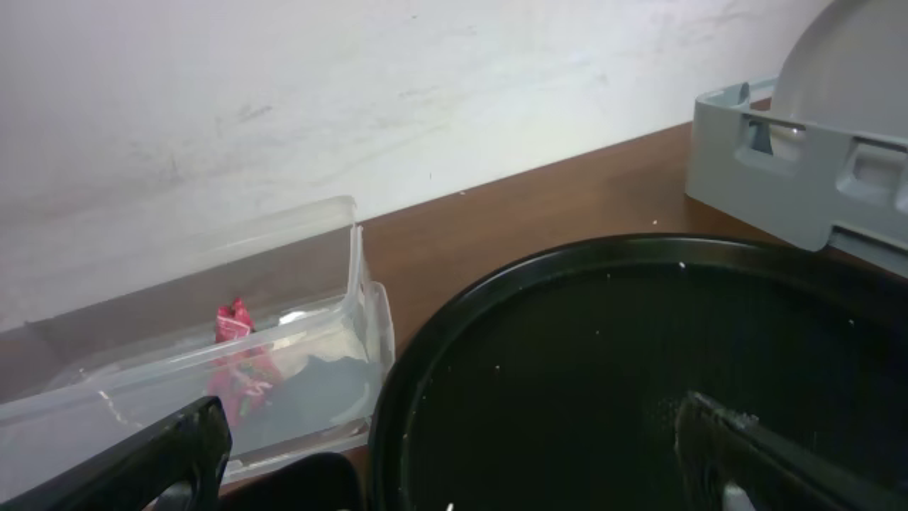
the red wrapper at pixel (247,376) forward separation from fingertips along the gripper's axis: 0.14 m
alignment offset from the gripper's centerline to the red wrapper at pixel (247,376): left by 0.12 m; down by 0.11 m
